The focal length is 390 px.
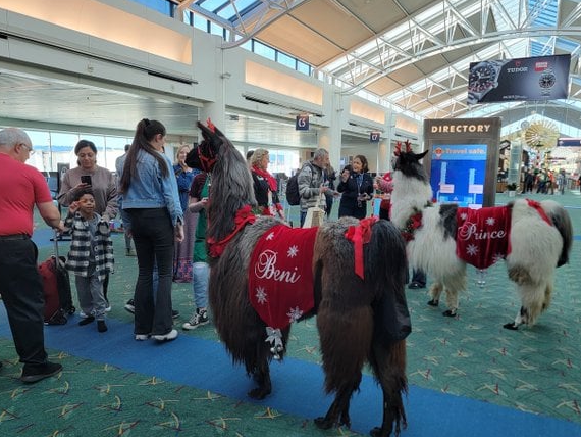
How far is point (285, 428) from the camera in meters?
2.02

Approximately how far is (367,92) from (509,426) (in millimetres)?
22122

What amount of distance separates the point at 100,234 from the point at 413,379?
2634 millimetres

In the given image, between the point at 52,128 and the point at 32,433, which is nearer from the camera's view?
the point at 32,433

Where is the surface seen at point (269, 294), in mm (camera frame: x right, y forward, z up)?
(-104, 1950, -381)

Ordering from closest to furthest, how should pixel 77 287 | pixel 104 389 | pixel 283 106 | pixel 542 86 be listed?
pixel 104 389
pixel 77 287
pixel 542 86
pixel 283 106

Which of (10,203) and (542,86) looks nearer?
(10,203)

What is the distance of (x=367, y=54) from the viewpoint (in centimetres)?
1819

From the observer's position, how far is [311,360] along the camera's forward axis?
2.77 metres

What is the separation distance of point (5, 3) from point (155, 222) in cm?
673

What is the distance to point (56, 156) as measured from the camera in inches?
721

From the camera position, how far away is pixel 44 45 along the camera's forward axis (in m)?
7.07

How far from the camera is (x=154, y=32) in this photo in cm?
953

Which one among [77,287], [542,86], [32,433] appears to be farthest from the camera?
[542,86]

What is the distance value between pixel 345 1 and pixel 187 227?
11314 mm

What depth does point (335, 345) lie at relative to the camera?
69.7 inches

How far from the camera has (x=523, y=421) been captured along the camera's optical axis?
211 cm

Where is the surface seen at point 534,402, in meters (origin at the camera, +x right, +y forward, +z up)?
(1.44, 2.29, -1.08)

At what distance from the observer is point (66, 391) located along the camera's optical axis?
2.33 metres

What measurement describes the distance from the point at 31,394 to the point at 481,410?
261 centimetres

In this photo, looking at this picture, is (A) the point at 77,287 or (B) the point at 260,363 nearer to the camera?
(B) the point at 260,363

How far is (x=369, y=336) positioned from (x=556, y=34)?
16.8 meters

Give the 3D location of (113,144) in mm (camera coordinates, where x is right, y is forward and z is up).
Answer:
(-9403, 20863, 3920)
